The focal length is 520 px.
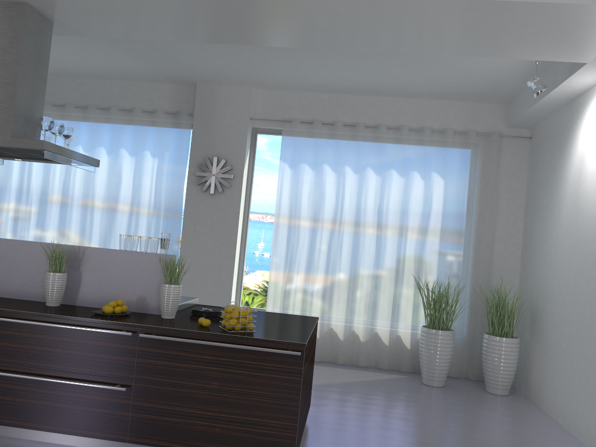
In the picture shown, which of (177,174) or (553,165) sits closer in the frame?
(553,165)

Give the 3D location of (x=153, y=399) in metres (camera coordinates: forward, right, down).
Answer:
(3.32, -0.93, 1.13)

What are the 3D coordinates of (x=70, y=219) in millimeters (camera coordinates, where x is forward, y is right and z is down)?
(7082, -3127, -52)

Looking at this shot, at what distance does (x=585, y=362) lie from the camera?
178 inches

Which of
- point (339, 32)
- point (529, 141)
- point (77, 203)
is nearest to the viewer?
point (339, 32)

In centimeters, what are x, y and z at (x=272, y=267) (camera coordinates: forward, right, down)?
(676, -34, 58)

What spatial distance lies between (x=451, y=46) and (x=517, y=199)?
2.99 metres

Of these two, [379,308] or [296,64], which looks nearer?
[296,64]

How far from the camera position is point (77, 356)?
11.1 ft

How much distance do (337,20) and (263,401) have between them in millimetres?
2808

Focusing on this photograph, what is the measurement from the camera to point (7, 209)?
7.17 metres

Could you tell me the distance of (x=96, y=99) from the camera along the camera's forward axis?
7.18 metres

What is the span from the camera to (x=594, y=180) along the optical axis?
4.66 metres

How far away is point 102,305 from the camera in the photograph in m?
3.88

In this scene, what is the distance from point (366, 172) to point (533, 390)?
3189 mm

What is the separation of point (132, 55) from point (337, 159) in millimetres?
2776

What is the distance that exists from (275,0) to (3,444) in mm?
3524

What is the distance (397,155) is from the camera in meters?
6.65

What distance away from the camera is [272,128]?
7004 millimetres

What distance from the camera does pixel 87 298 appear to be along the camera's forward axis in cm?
389

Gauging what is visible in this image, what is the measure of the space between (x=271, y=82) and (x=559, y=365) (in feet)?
15.0

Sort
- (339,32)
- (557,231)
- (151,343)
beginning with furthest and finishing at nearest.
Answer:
1. (557,231)
2. (339,32)
3. (151,343)

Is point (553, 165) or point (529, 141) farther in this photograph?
point (529, 141)
